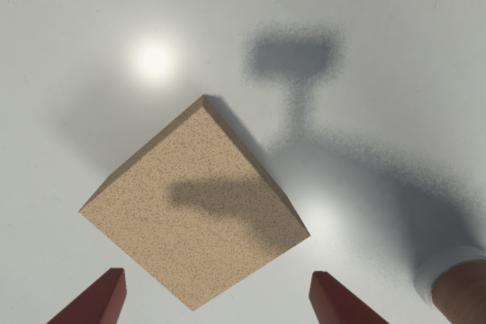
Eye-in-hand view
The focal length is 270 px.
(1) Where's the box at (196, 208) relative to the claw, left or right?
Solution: left
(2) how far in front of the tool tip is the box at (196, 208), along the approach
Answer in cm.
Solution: 10.4 centimetres
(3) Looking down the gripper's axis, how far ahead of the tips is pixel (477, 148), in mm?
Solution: 184 millimetres
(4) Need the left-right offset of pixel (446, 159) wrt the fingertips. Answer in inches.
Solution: 9.6 inches right
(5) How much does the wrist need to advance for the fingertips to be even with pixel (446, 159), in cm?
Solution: 18.3 centimetres
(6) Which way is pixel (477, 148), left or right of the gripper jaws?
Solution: right
